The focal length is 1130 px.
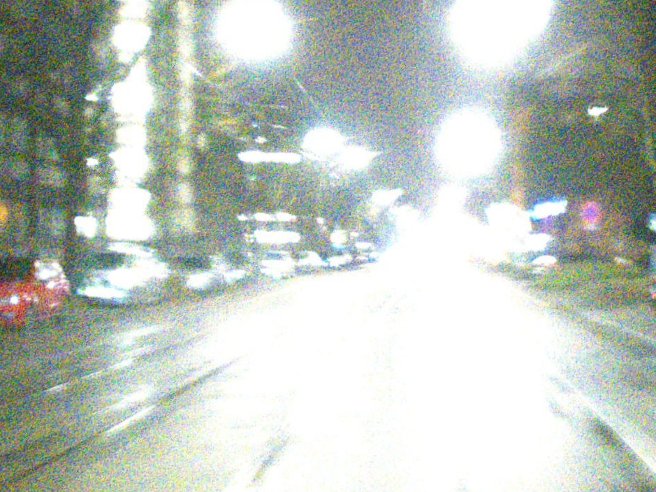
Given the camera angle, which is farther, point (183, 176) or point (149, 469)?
point (183, 176)

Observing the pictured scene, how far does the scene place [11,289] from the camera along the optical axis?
77.4 feet

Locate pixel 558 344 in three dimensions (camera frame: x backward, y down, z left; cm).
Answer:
(-1801, 151, -373)

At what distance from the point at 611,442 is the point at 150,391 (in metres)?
5.56

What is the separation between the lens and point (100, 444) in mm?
8896

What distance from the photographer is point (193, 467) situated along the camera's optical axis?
7856mm

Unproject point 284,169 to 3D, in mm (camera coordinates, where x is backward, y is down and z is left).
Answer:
(-69157, -4431, 2599)

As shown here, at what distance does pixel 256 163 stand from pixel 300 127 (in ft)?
13.6

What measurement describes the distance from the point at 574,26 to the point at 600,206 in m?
5.97

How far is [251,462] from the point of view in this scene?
8112mm

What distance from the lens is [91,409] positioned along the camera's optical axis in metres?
11.0

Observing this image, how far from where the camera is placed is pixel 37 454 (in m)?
8.74

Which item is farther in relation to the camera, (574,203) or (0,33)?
(574,203)

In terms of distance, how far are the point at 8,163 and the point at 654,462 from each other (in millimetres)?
55614

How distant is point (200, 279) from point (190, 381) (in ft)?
97.9

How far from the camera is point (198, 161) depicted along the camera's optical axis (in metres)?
46.7

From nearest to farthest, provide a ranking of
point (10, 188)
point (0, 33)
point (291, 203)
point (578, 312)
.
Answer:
point (0, 33) < point (578, 312) < point (10, 188) < point (291, 203)

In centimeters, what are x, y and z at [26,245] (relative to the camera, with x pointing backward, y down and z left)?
(-3806, -2, 975)

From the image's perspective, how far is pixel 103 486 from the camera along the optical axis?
290 inches

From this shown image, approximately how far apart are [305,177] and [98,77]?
51.1 metres

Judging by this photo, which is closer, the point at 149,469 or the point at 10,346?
the point at 149,469

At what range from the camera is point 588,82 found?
35.0 meters

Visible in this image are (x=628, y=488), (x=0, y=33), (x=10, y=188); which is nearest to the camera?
(x=628, y=488)
